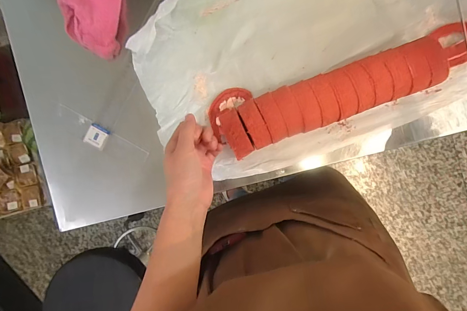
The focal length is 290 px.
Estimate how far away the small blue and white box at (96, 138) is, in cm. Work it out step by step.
Opposite edges: (86, 131), (106, 141)
Actual size ≈ 4.1 cm
Size in the image = √((106 − 86)² + (141 − 131)²) = 22 px
Depth = focal length × actual size ÷ size in the image = 290 × 4.1 ÷ 22 = 54.0 cm
